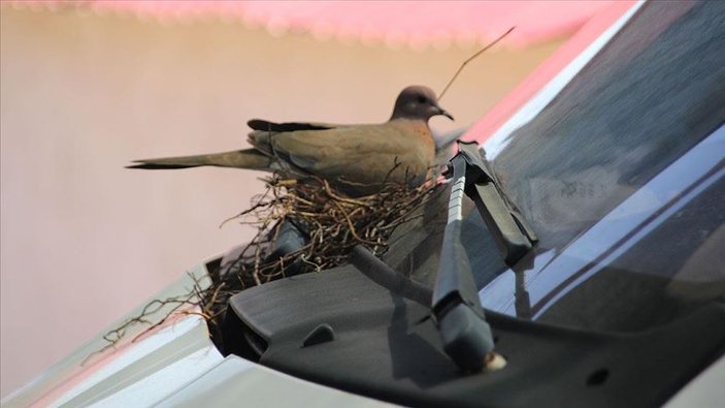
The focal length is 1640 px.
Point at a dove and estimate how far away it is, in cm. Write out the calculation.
Location: (335, 148)
Opposite edges: (128, 166), (450, 117)
Size in pixels = √((450 − 128)² + (166 − 117)²) = 326 px
True size ≈ 26.6 cm
Distance from the camera = focal length × true size / size in pixels = 1640 × 26.6 / 326 = 133.8 cm
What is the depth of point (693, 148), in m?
0.98
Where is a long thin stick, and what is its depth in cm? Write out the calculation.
Location: (472, 58)
Opposite edges: (438, 95), (515, 26)
Size in pixels = √((515 − 438)² + (95 − 26)²) = 103 px
True size ≈ 8.6 cm
Distance from the camera = focal length × true size / size in pixels = 1640 × 8.6 / 103 = 136.9 cm
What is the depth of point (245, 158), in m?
1.43
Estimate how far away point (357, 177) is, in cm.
131.0
